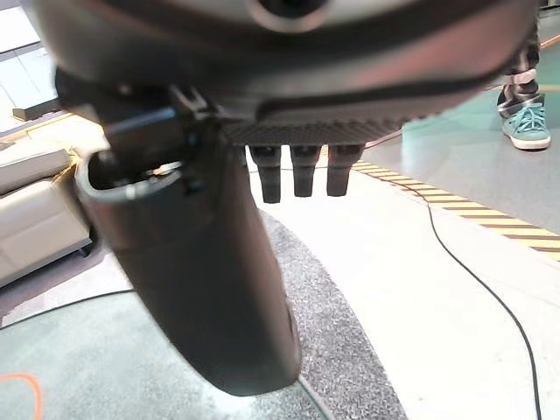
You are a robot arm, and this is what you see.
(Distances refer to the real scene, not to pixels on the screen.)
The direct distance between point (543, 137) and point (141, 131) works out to 47.9 inches.
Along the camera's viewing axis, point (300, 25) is 1.6 inches out.
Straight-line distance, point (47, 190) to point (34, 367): 24.5 inches.
